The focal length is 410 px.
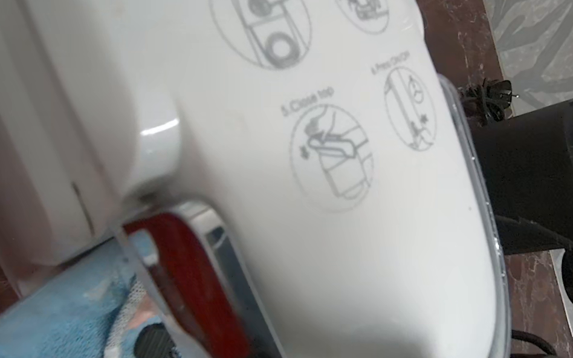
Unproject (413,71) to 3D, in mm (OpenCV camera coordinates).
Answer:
(38, -30, 116)

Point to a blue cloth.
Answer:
(57, 337)

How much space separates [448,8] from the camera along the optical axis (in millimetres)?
587

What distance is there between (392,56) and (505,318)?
8.3 cm

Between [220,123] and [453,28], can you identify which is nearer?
[220,123]

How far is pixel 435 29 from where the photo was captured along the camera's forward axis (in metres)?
0.556

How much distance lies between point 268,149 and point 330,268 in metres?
0.027

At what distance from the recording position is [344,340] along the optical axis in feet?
0.281

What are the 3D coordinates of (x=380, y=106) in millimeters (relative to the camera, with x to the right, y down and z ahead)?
(26, -18, 105)

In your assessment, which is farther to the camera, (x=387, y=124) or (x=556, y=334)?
(x=556, y=334)

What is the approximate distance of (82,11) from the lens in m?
0.074

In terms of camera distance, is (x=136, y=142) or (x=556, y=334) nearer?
(x=136, y=142)

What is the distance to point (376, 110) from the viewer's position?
10.4cm

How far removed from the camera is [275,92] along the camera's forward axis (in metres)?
0.087

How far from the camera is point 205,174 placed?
80 millimetres

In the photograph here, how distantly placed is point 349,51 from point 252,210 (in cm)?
4.8

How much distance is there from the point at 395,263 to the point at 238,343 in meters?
0.038

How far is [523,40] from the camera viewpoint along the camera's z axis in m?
0.699
